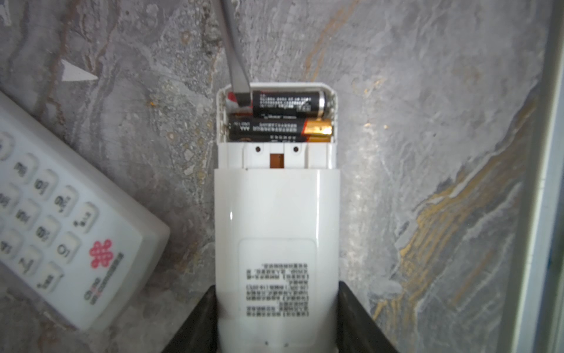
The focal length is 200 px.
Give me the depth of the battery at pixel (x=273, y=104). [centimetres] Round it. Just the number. 8
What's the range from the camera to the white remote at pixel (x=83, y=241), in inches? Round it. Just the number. 3
